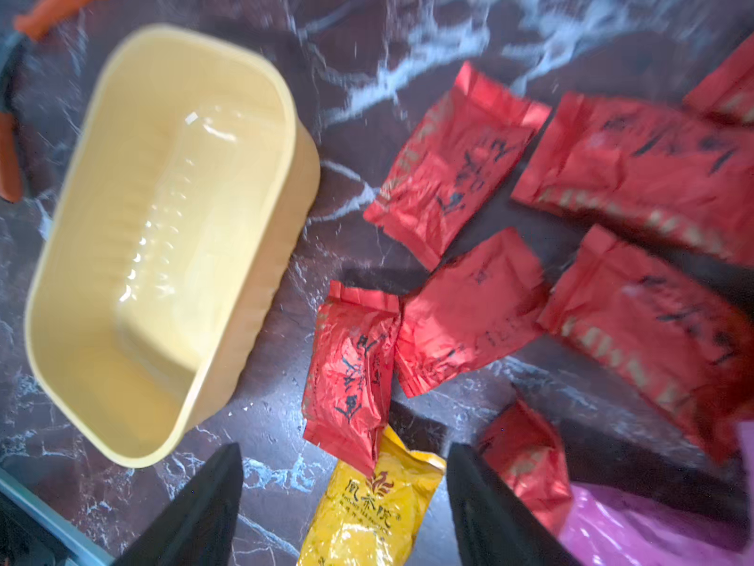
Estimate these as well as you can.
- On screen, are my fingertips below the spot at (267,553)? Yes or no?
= no
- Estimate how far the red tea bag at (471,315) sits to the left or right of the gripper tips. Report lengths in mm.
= 68 to the right
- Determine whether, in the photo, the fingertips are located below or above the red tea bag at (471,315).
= below
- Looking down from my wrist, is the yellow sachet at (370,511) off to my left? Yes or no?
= no
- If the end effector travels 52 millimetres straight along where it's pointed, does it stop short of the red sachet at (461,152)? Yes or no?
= yes
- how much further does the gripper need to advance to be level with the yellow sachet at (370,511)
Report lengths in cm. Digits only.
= 4.2
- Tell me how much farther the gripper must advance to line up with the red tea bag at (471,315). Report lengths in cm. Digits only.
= 8.3
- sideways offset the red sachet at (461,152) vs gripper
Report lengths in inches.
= 2.5 to the right
